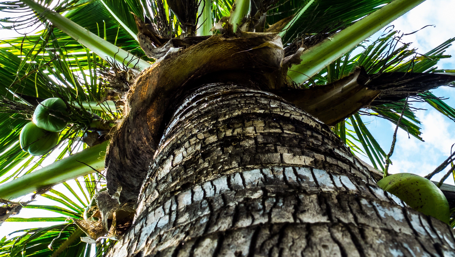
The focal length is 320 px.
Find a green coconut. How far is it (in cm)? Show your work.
Pixel: (417, 194)
Endpoints: (386, 176), (449, 211)
Size in pixels = sqrt((449 - 386)**2 + (211 - 176)**2) = 72 px
Actual size ~ 22.0 cm
Distance = focal length * actual size / size in pixels = 320 * 22.0 / 72 = 97.8 cm
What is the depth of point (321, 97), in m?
1.44
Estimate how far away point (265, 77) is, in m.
1.40
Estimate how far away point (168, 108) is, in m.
1.26
